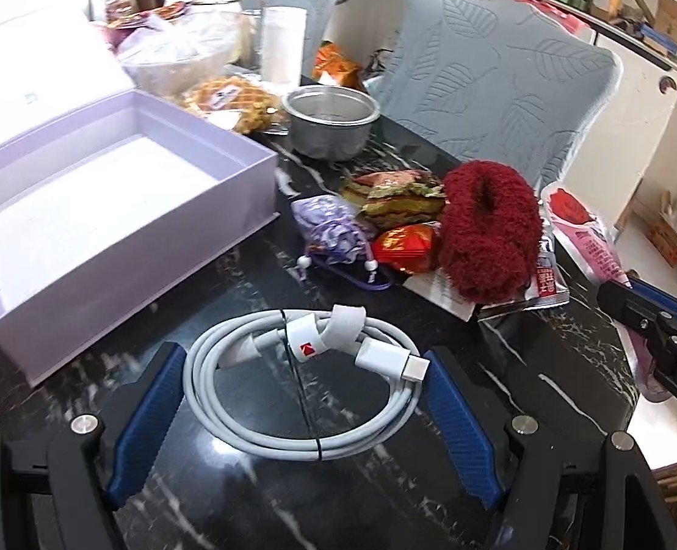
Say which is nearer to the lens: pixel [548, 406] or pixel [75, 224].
Pixel [548, 406] is closer.
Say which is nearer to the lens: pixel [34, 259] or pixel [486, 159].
Pixel [34, 259] is closer.
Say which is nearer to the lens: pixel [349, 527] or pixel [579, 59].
Pixel [349, 527] is closer.
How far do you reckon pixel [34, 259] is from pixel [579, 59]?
746 mm or so.
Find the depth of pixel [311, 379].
206 mm from the camera.
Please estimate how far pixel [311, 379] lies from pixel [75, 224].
It comes to 227 mm.
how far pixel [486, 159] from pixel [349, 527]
About 588 mm apart.
